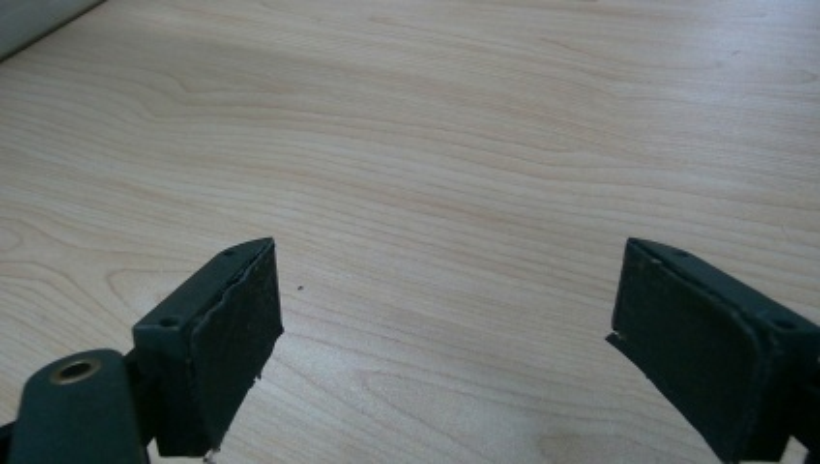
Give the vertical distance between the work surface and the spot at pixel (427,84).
0.0 cm
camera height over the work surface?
13.9 cm
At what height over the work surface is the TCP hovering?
4.5 cm
